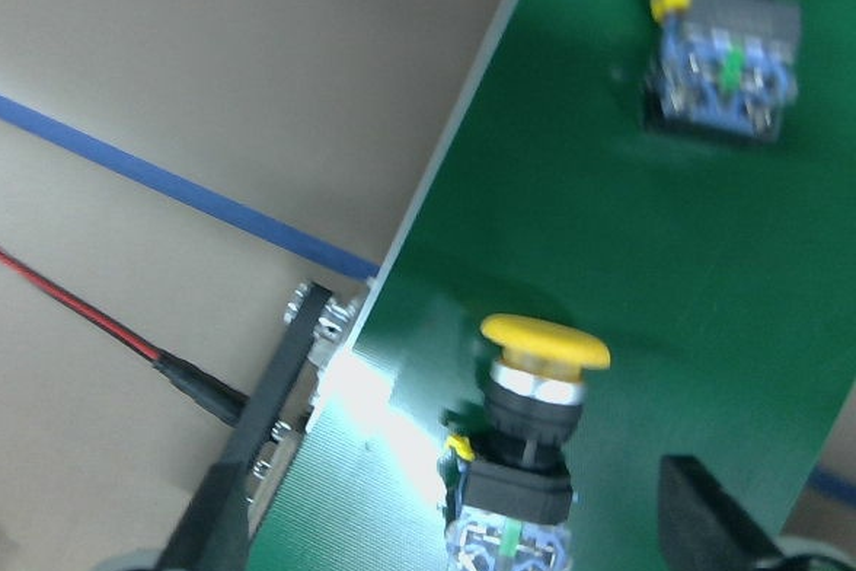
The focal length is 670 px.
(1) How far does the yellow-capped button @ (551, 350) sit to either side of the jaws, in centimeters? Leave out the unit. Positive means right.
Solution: 3.5
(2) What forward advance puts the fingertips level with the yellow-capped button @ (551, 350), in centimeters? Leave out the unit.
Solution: 4.8
